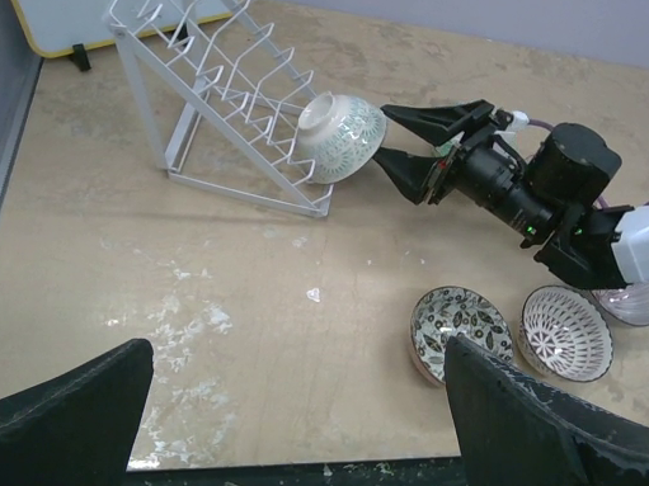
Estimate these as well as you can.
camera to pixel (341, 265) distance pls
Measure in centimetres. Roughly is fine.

Roughly 59 cm.

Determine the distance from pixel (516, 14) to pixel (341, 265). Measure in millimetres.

607 mm or so.

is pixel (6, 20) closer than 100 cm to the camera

yes

